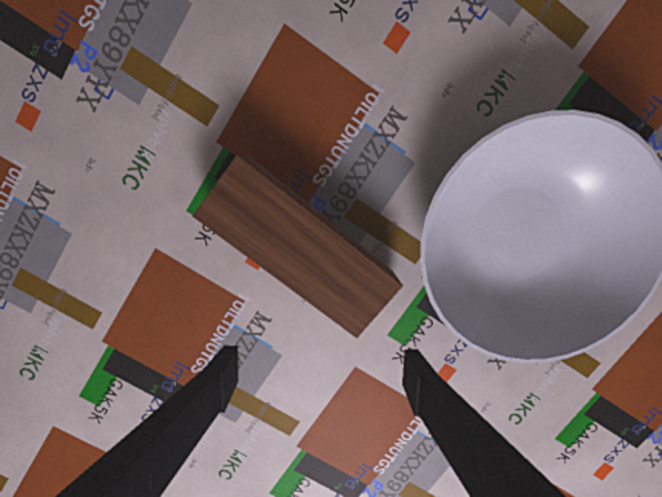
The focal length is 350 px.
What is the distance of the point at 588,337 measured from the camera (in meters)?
0.263

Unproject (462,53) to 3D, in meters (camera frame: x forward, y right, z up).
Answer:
(0.255, 0.095, 0.141)

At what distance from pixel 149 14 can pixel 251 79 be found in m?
0.080

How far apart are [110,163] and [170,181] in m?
0.045

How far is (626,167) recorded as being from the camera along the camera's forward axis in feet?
0.804

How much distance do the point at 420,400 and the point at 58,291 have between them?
0.303 meters

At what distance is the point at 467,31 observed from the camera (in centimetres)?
25.2

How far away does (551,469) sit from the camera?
336 mm

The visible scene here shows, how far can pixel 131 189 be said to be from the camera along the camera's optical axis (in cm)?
27.0

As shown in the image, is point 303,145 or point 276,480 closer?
point 303,145

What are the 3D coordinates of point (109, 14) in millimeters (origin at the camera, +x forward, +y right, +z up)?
(244, -154, 162)

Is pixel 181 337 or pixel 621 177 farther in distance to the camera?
pixel 181 337

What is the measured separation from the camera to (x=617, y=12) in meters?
0.252

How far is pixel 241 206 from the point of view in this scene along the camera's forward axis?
0.770 ft

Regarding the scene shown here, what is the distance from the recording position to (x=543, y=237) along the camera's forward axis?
282 mm

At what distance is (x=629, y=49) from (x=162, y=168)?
1.171ft

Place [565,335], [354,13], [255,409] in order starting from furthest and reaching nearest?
[255,409], [565,335], [354,13]
